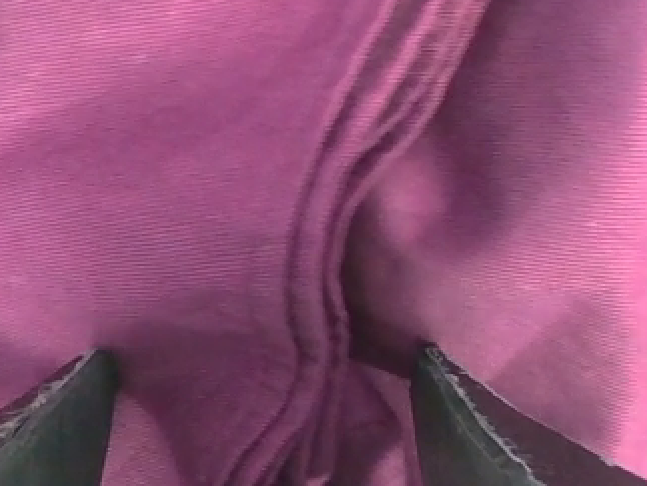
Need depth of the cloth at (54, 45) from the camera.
Approx. 118 millimeters.
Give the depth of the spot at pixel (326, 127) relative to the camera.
Approx. 125 millimeters.
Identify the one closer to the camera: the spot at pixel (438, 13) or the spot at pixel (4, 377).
The spot at pixel (438, 13).
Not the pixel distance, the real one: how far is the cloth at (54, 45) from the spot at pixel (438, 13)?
Approx. 59 millimeters.
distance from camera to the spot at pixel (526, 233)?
Approx. 130 millimeters.
